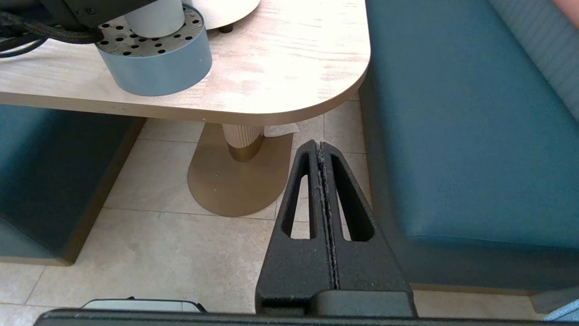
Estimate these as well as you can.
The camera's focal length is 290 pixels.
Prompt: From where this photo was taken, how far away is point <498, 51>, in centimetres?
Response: 90.8 cm

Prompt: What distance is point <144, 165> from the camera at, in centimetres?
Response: 113.8 cm

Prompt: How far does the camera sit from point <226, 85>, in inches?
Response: 13.4 in

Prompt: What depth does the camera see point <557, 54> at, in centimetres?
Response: 81.6 cm

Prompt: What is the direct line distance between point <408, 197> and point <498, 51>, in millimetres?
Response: 661 mm

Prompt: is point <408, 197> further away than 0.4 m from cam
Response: yes

